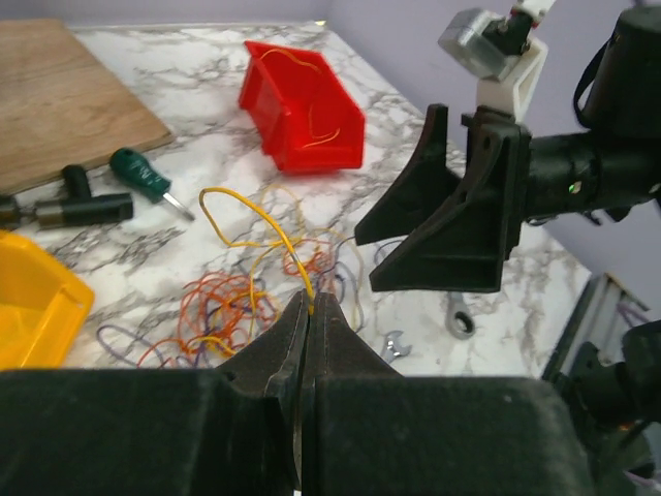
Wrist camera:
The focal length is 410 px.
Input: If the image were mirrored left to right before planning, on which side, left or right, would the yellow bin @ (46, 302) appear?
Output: Right
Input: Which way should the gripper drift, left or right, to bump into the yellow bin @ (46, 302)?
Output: Left
